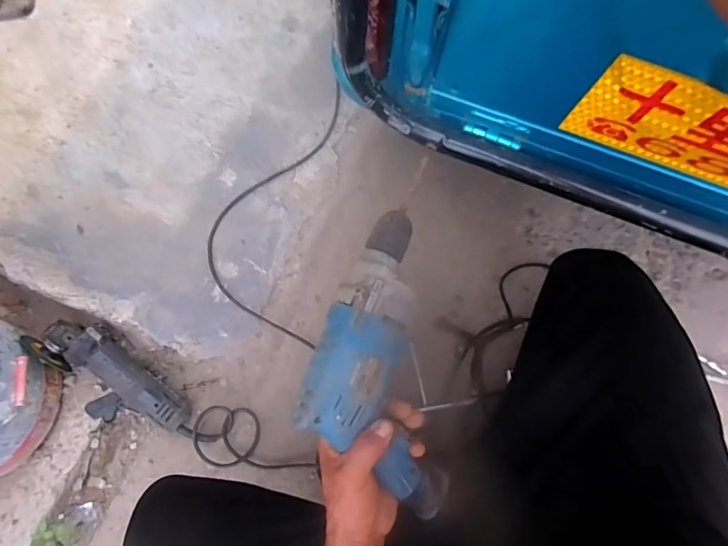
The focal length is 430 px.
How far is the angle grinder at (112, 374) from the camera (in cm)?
76.4
